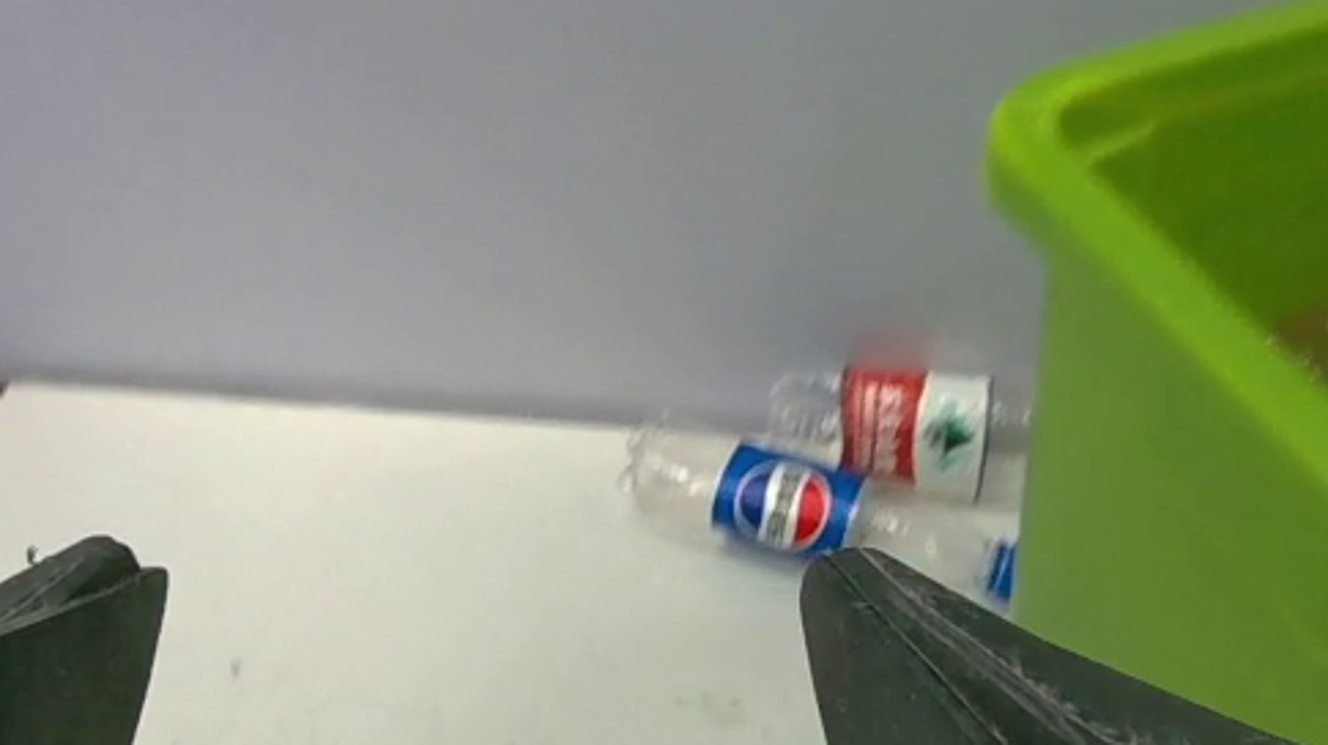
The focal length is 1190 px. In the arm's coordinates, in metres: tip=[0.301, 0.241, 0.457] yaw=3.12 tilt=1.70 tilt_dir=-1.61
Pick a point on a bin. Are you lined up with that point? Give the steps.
Bin: at (1255, 168)
Where the gripper would land if lowered vertically: below the image
Error right in the image ~ 0.224 m
Error up in the image ~ 0.229 m
Image right, in the arm's axes = (cos(yaw), sin(yaw)) = (cos(3.12), sin(3.12)) = (-1.000, 0.022)
Image up, in the arm's axes = (-sin(yaw), cos(yaw)) = (-0.022, -1.000)
Move = error right * image right + error up * image up = 0.224 * (-1.000, 0.022) + 0.229 * (-0.022, -1.000) = (-0.229, -0.224) m
Goal = tip + move = (0.301, 0.241) + (-0.229, -0.224) = (0.072, 0.017) m
Distance to move = sqrt((-0.229)**2 + (-0.224)**2) = 0.320 m
Lined up (within 0.02 m)? 0.320 >= 0.02, so no
